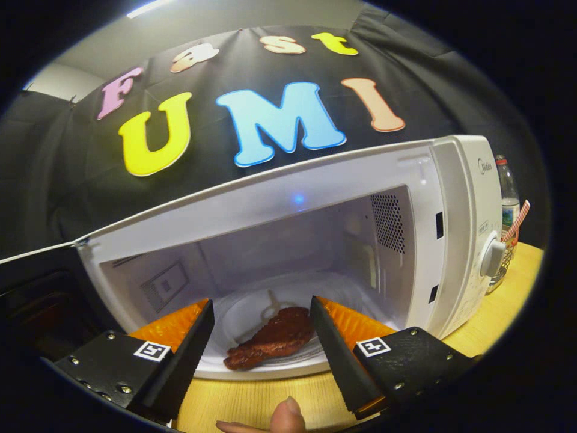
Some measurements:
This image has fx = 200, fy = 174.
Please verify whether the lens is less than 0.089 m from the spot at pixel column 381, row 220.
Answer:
Nope.
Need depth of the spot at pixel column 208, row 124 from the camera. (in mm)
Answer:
Approximately 500 mm.
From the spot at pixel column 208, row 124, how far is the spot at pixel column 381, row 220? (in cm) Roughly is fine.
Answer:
Approximately 56 cm.
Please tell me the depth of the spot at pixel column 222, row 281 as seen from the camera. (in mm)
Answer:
Approximately 352 mm.
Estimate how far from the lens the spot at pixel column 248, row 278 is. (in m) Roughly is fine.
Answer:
Approximately 0.37 m.
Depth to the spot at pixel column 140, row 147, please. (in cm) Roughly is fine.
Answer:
Approximately 48 cm.
